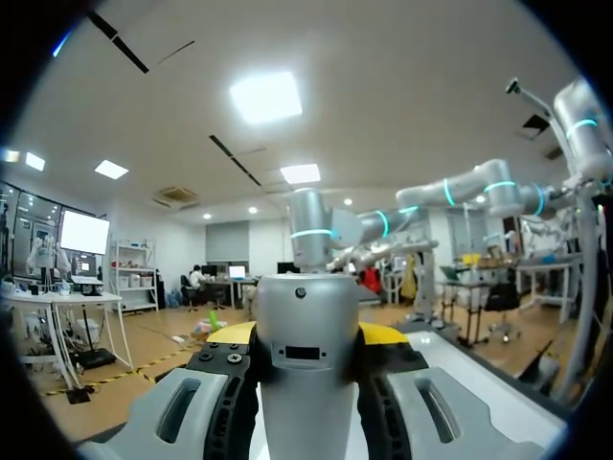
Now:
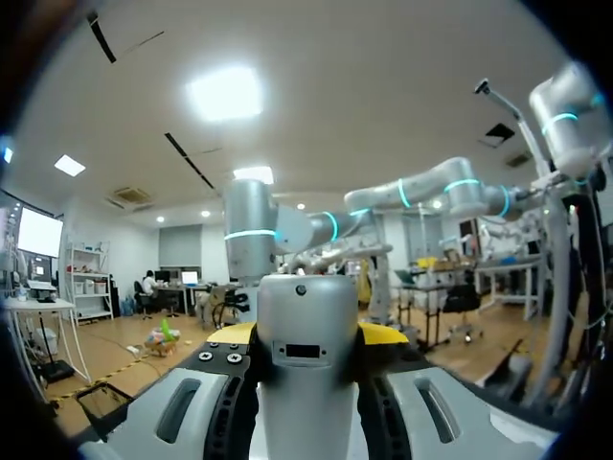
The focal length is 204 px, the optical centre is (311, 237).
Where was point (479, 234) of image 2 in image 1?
[521, 230]
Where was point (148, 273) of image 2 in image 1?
[195, 267]
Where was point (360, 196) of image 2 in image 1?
[410, 195]
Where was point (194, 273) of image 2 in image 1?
[242, 267]
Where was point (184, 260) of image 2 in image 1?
[232, 254]
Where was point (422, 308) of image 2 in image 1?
[465, 305]
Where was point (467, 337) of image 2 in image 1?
[505, 337]
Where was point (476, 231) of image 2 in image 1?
[519, 227]
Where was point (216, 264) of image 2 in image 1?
[264, 259]
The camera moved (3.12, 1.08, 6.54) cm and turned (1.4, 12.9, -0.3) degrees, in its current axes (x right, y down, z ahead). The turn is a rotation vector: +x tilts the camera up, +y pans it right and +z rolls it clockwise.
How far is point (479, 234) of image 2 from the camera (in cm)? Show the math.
Match in image 1: (521, 230)
Lens distortion: too large to triangulate
Depth: about 379.3 cm
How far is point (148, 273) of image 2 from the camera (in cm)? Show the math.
Match in image 1: (195, 267)
Lens distortion: too large to triangulate
Depth: about 407.8 cm
